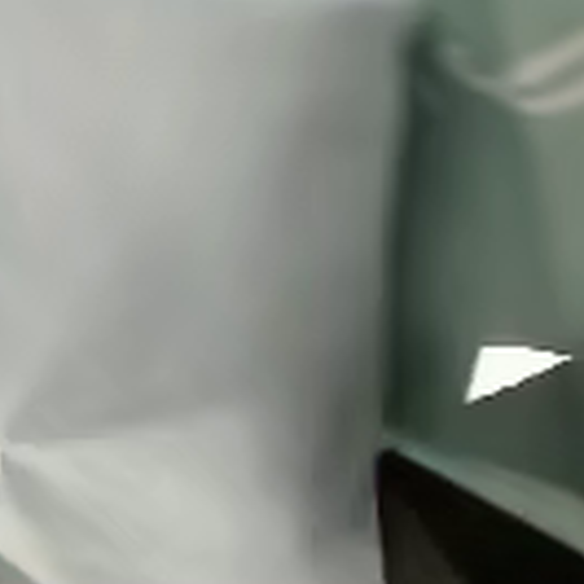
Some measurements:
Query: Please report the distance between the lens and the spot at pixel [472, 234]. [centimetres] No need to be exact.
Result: around 14 centimetres
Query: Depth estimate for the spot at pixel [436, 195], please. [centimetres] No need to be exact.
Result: around 14 centimetres
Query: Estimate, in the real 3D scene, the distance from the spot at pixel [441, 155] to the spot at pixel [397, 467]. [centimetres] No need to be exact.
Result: around 7 centimetres
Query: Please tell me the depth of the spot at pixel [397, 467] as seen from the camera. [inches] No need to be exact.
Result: around 7 inches
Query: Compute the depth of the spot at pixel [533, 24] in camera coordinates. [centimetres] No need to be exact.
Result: around 12 centimetres
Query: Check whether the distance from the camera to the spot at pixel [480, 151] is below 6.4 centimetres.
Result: no
